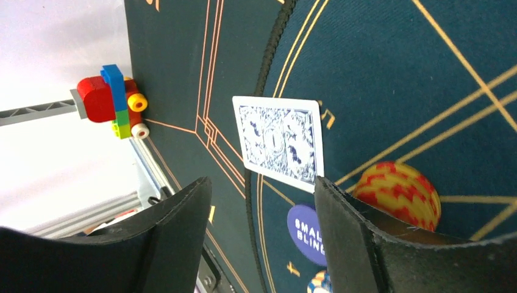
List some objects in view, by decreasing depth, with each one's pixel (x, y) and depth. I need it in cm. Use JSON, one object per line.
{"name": "colorful toy block train", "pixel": [110, 96], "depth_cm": 39.3}
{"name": "white playing card", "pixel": [280, 140], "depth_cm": 19.0}
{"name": "red yellow poker chip", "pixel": [399, 190], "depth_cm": 11.5}

